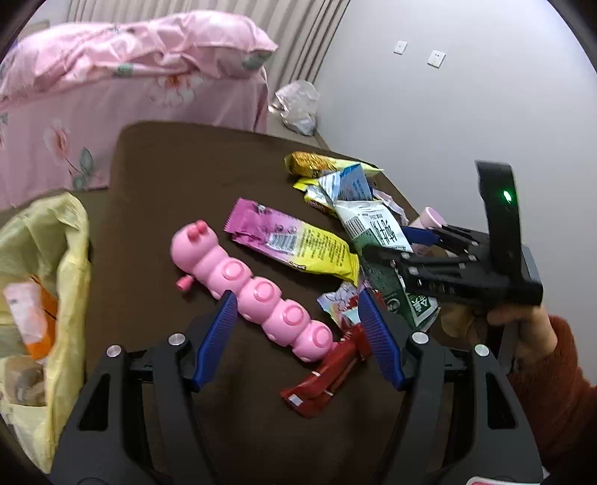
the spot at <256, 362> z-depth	14 cm.
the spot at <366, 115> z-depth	120 cm.
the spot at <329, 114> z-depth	160 cm.
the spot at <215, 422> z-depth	10 cm.
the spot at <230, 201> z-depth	23 cm.
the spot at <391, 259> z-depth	19 cm.
